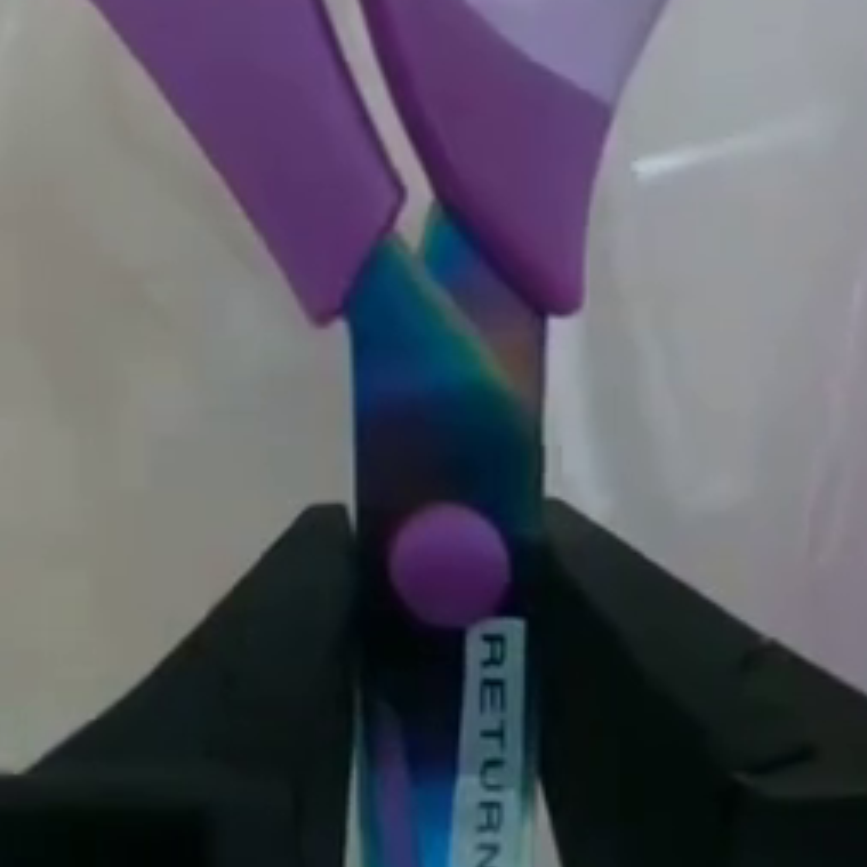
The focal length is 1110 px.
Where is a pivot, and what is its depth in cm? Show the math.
Location: (440, 560)
Edges: (403, 521), (493, 611)
Size in the image = sqrt((493 - 403)^2 + (611 - 521)^2) = 127 px
Physical size ≈ 1.0 cm
Distance = focal length * physical size / size in the image = 1110 * 1.0 / 127 = 8.7 cm
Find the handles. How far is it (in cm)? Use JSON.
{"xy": [241, 22], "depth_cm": 8.4}
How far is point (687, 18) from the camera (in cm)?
14.1
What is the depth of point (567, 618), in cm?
8.3
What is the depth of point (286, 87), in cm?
8.5
